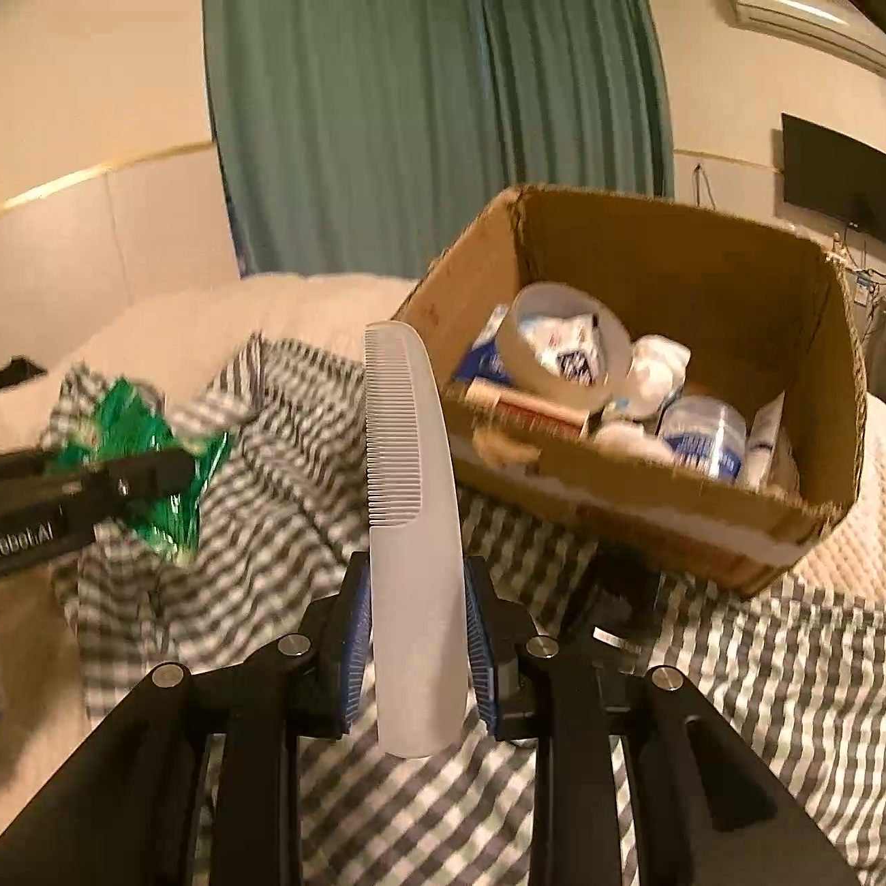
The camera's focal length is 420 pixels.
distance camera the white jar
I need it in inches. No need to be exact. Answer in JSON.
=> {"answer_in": 8}
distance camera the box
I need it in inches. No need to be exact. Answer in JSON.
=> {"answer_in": 9}
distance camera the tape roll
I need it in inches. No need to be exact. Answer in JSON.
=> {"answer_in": 10}
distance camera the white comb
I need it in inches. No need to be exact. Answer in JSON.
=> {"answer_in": 5}
